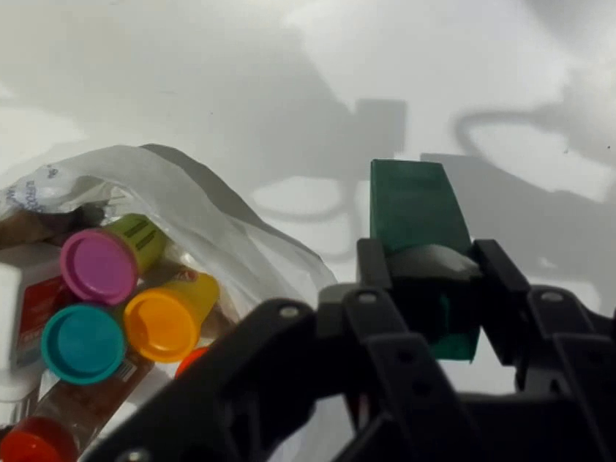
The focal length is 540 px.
Would 'it's to the left of the yellow lid seen at x=162, y=327' be a correct hint for locating the red-orange lid seen at x=39, y=441 in this photo? Format: JSON
Answer: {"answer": "yes"}
If a vertical line is drawn on the image halfway between the yellow lid seen at x=162, y=327 and the red-orange lid seen at x=39, y=441, is the red-orange lid seen at x=39, y=441 to its right or left? Format: JSON
Answer: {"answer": "left"}
Which border of the frame, left or right, lies furthest from the teal lid seen at x=84, y=338? Format: JSON
Answer: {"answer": "right"}
Should a rope on the purple lid seen at x=97, y=259 be pulled leftwards to centre it in the frame? Format: JSON
Answer: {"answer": "no"}
Where should a robot be, right or left of the purple lid seen at x=97, y=259, to push it away from the side edge of the picture it's nearest? Format: JSON
Answer: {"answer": "left"}
